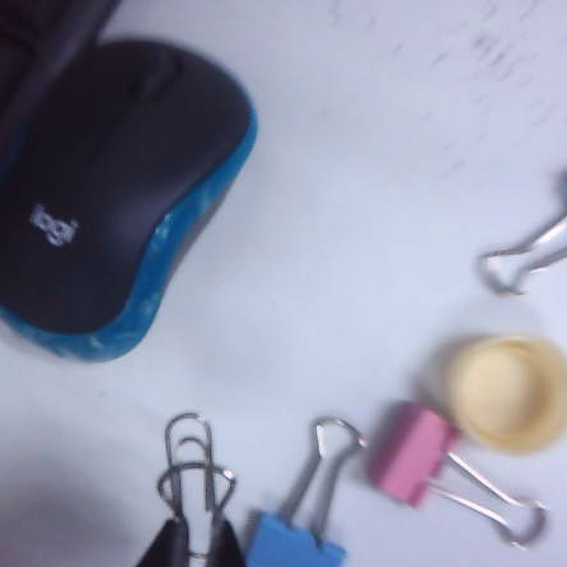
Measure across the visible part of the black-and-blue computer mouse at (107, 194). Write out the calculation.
True size ≈ 9.1 cm
Edge pixels: (25, 338), (190, 51)
Size in the image = √((190 − 25)² + (338 − 51)²) = 331 px
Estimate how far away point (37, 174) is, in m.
0.142
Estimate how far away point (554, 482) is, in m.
0.162
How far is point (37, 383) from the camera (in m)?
0.174
